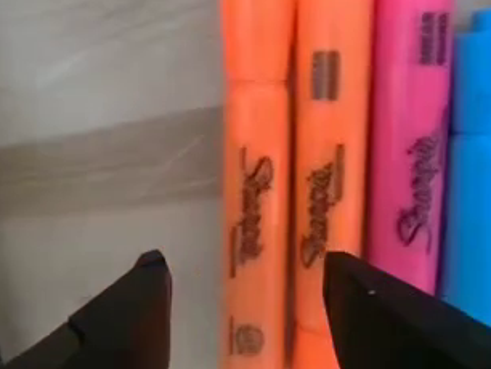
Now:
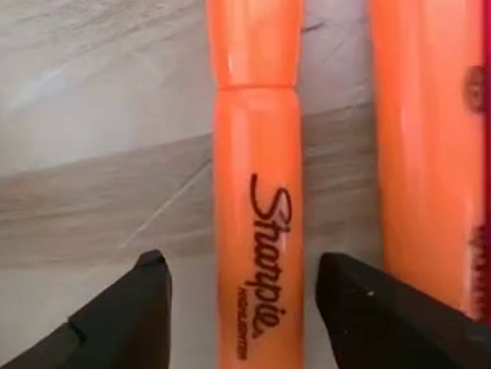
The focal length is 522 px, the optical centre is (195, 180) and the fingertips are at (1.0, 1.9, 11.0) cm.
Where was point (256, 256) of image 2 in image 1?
[243, 205]
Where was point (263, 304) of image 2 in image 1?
[248, 239]
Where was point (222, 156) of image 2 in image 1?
[230, 133]
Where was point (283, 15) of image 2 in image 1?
[278, 29]
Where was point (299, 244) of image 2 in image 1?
[279, 197]
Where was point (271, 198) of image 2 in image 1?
[256, 164]
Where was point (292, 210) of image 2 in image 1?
[274, 173]
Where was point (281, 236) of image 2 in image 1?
[262, 192]
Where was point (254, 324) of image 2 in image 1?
[240, 253]
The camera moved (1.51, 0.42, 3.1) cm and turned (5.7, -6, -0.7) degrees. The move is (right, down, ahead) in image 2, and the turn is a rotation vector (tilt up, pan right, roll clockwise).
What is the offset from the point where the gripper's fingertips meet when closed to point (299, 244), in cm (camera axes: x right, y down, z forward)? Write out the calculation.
In image 1: (279, 197)
Lens distortion: small
Without the rotation = (279, 197) rotated by (-5.7, 6, 0.7) degrees = (337, 252)
Disparity in x = 337 - 299 = 38 px
Pixels from centre = 337 - 195 = 142 px
Depth = (focal length * move right - pixels from centre * move ahead) / disparity = (522 * 1.51 - 142 * 3.1) / 38 = (788.22 - 440.2) / 38 = 348.02 / 38 = 9.2 cm
Right of the camera = (x - centre x) * depth / focal length = (299 - 195) * 9.2 / 522 = 1.8 cm
Down from the camera = (y - centre y) * depth / focal length = (244 - 180) * 9.2 / 522 = 1.1 cm
From the fingertips = (right, down, depth) - fingertips = (1.8, 1.1, 9.2) - (1.0, 1.9, 11.0) = (0.8, -0.8, -1.8) cm
Between the fingers? maybe
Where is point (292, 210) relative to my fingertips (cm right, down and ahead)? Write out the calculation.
In image 1: (274, 173)
Lens distortion: small
Without the rotation = (274, 173) rotated by (-5.7, 6, 0.7) degrees = (331, 227)
Disparity in x = 331 - 292 = 39 px
Pixels from centre = 331 - 195 = 136 px
Depth = (focal length * move right - pixels from centre * move ahead) / disparity = (522 * 1.51 - 136 * 3.1) / 39 = (788.22 - 421.6) / 39 = 366.62 / 39 = 9.4 cm
Right of the camera = (x - centre x) * depth / focal length = (292 - 195) * 9.4 / 522 = 1.7 cm
Down from the camera = (y - centre y) * depth / focal length = (210 - 180) * 9.4 / 522 = 0.5 cm
From the fingertips = (right, down, depth) - fingertips = (1.7, 0.5, 9.4) - (1.0, 1.9, 11.0) = (0.7, -1.4, -1.6) cm
Between the fingers? no
